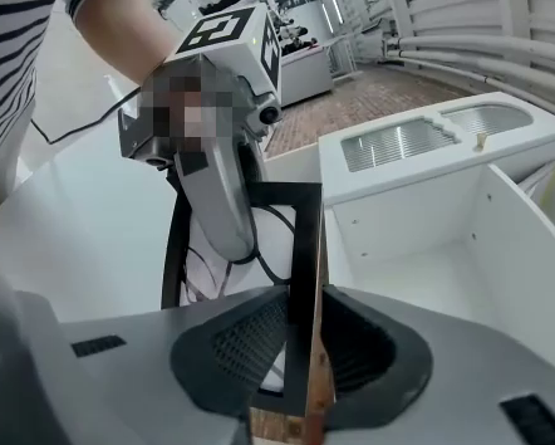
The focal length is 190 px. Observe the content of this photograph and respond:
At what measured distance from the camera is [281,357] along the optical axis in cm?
11.9

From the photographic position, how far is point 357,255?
43.7 centimetres

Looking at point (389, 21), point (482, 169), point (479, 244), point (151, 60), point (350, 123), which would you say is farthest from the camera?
point (389, 21)

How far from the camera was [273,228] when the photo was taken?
0.122 m

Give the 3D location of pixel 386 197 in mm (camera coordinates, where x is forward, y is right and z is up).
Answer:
(300, 191, 39)

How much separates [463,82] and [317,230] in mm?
1940

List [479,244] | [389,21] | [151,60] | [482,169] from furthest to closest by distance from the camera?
[389,21] → [479,244] → [482,169] → [151,60]

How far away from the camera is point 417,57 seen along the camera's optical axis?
1.181 m

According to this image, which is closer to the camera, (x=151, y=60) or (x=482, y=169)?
(x=151, y=60)

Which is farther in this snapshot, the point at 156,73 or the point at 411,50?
the point at 411,50

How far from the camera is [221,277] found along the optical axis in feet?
0.420

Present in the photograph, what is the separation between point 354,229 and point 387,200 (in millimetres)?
92

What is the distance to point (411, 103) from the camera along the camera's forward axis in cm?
101.6

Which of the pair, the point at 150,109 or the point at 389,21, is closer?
the point at 150,109

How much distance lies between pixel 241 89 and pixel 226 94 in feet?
0.047

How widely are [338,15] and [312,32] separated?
0.848 m

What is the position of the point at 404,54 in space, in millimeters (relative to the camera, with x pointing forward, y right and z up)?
(1372, 1442, 1921)

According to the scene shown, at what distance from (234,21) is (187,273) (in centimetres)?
19.2

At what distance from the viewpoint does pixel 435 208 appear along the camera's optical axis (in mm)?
299

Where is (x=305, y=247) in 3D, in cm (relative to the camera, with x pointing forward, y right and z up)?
(11.2, 1.6, -1.5)

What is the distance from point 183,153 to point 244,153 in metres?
0.055

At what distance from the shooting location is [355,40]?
2607 mm

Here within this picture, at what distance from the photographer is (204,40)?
0.309ft
